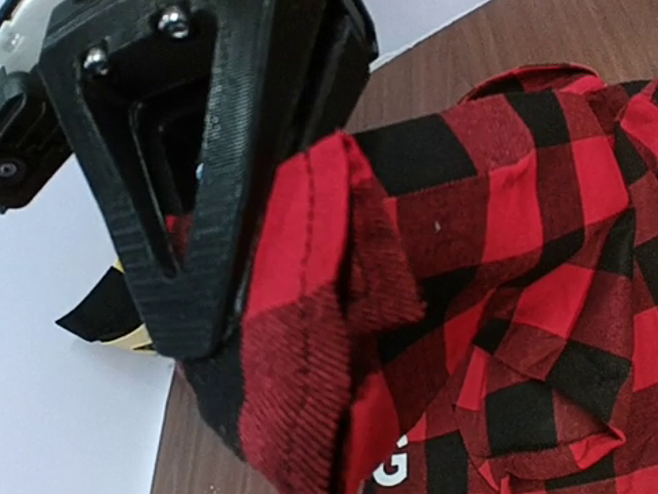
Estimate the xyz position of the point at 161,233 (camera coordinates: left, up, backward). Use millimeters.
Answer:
(33, 3, -85)

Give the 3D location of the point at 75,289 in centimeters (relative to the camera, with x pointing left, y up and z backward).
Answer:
(32.3, -5.1, -52.0)

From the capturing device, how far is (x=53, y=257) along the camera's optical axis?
51.1 centimetres

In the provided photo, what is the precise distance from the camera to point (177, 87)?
96 millimetres

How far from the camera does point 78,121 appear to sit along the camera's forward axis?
84mm

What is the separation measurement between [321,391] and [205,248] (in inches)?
1.23

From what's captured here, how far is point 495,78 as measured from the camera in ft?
1.050

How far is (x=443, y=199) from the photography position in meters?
0.142

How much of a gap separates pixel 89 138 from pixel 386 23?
1.652 ft

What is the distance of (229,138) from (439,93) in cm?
38.4

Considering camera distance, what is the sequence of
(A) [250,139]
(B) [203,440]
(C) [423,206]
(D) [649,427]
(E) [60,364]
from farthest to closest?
1. (E) [60,364]
2. (B) [203,440]
3. (D) [649,427]
4. (C) [423,206]
5. (A) [250,139]

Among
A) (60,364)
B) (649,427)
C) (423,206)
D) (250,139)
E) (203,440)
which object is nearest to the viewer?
(250,139)

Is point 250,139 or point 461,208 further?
point 461,208

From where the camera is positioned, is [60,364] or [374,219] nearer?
[374,219]

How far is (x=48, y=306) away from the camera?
487mm

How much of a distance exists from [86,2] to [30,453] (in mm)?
525

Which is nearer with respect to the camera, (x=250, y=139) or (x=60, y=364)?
(x=250, y=139)

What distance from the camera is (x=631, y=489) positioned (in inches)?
6.05

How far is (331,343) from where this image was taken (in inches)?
2.53

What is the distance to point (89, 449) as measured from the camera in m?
0.462

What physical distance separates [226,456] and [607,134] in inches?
16.27

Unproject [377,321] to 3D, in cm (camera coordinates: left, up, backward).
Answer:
(-0.7, -1.1, -6.8)

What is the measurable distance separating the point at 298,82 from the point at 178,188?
0.124 feet
